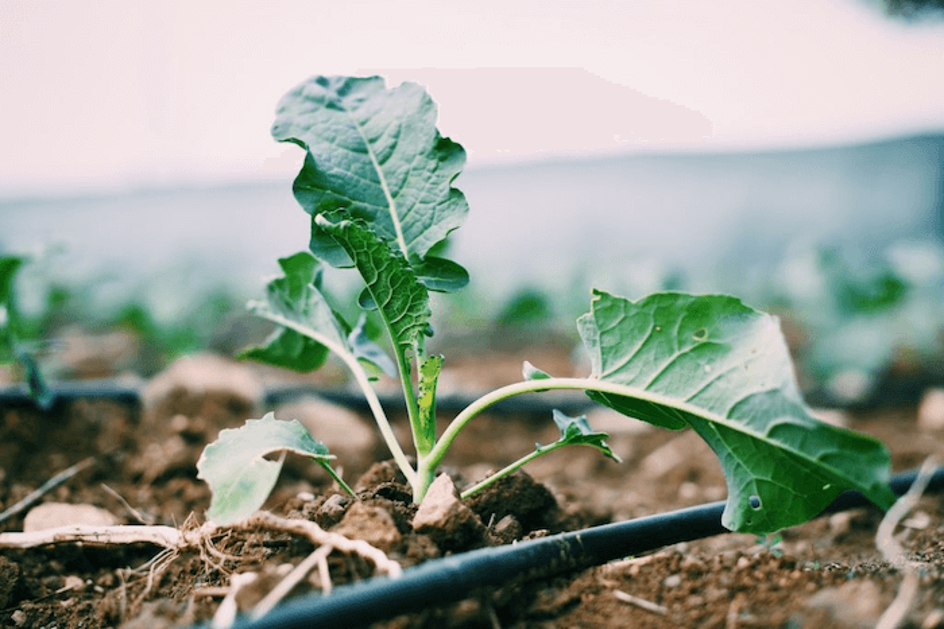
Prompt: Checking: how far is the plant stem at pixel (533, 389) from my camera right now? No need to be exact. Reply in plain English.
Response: The plant stem at pixel (533, 389) sits 30 cm from the camera.

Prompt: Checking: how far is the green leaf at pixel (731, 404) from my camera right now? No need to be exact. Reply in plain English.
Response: The green leaf at pixel (731, 404) sits 28 cm from the camera.

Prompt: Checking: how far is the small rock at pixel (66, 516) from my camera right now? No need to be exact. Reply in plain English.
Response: The small rock at pixel (66, 516) sits 36 cm from the camera.

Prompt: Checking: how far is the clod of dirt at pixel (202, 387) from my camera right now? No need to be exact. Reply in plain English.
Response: The clod of dirt at pixel (202, 387) sits 53 cm from the camera.

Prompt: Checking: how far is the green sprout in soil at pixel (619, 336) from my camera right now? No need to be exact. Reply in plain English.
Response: The green sprout in soil at pixel (619, 336) sits 30 cm from the camera.

